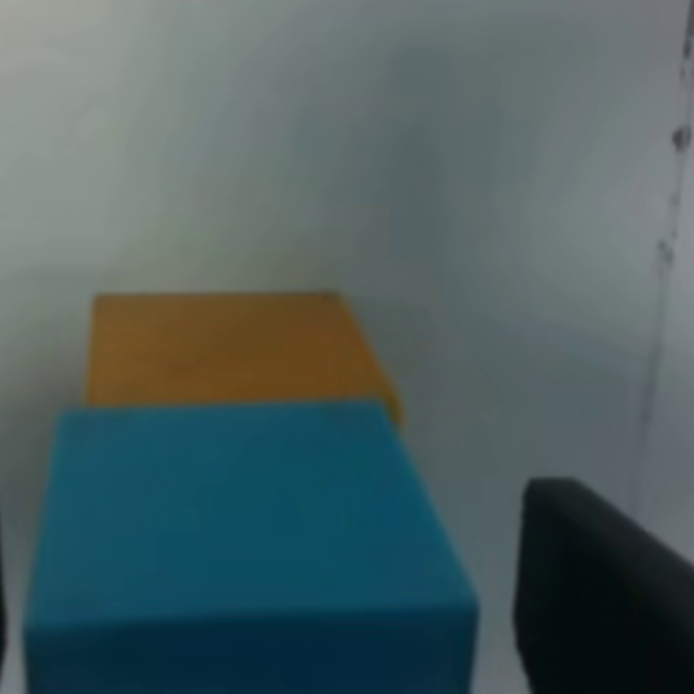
Along where the gripper points, the separation between its tips and the orange cube near (x=235, y=346) is 1.7in.
